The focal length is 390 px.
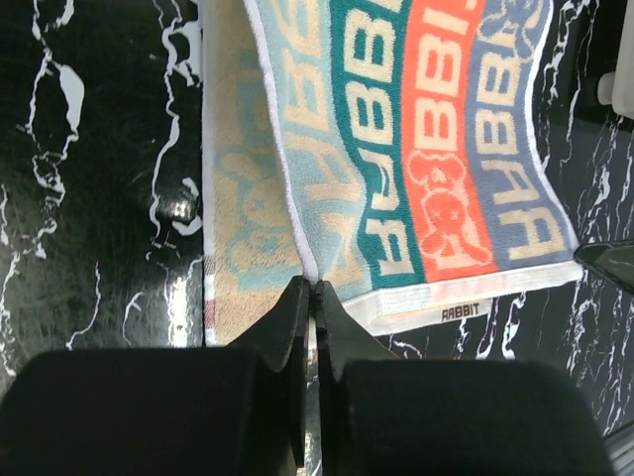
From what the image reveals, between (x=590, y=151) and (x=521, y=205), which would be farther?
(x=590, y=151)

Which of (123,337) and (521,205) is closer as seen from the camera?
(123,337)

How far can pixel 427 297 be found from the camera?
225mm

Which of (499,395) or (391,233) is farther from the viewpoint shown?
(391,233)

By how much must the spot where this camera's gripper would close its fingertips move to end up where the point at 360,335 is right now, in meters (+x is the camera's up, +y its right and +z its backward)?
(-0.002, 0.012, 0.060)

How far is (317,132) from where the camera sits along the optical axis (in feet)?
0.676

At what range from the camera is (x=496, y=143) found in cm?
29.6

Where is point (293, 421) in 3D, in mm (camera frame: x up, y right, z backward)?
(-29, -4, -61)

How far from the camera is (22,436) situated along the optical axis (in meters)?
0.030

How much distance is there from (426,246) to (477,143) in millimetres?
103

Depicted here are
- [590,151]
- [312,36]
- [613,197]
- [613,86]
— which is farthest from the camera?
[613,197]

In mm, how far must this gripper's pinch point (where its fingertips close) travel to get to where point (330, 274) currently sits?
31

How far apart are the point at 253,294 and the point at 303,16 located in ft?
0.506

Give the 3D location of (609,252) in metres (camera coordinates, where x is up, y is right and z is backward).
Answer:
(-0.007, 0.195, -0.256)

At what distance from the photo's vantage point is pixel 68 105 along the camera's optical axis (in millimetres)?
168

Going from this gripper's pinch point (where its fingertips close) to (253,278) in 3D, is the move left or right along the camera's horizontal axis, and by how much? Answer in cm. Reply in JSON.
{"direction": "left", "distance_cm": 3.6}

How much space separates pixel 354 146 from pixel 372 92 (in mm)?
38

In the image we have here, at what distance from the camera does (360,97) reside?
0.753 ft

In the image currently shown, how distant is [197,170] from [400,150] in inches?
5.03

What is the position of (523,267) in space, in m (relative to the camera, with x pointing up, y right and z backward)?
(-0.017, 0.140, -0.262)

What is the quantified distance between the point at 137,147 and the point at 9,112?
4.9 cm

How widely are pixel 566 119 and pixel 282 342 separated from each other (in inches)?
15.53

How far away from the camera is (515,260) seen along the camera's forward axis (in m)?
0.263

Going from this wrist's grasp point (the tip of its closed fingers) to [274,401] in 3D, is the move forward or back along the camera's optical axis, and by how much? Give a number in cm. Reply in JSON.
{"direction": "back", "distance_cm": 10.1}

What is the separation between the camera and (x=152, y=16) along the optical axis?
0.178 meters

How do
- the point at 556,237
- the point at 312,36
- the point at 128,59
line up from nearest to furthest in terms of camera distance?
the point at 128,59 < the point at 312,36 < the point at 556,237

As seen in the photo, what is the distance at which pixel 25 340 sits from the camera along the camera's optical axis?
17.4 cm
